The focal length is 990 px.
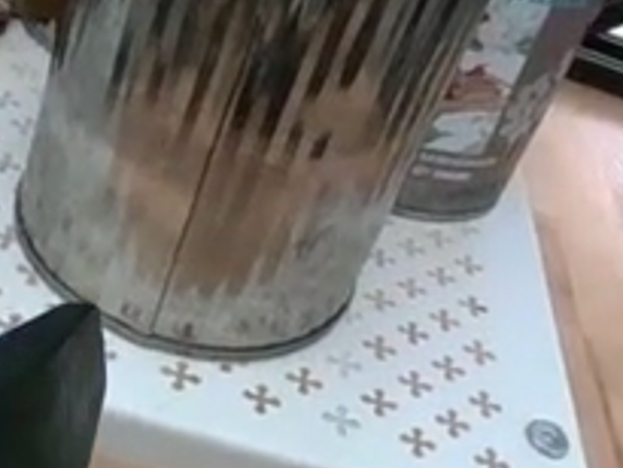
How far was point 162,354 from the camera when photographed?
0.19 metres

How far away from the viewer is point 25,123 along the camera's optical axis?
0.771 ft

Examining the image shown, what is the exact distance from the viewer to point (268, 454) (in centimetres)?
18.3

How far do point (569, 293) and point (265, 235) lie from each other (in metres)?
0.36

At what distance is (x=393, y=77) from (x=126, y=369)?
0.241 ft

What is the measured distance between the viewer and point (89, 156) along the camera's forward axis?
0.18m

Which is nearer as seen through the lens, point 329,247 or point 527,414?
point 329,247

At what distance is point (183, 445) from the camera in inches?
7.13

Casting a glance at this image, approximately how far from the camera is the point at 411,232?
0.25 m

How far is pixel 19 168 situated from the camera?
0.725 ft

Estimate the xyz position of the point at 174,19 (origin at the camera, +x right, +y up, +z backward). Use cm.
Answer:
(-2.2, 3.5, -15.9)

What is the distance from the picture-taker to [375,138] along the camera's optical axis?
0.17 metres

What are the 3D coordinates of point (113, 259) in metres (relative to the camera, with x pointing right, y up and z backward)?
(-0.037, -0.005, -0.191)

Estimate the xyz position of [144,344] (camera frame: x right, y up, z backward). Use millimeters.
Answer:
(-32, -21, -192)

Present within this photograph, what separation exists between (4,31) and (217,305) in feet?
0.38

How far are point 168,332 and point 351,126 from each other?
0.06m

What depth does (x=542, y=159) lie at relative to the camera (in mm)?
620

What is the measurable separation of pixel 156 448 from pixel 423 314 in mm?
74

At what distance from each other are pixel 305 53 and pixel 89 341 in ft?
0.23
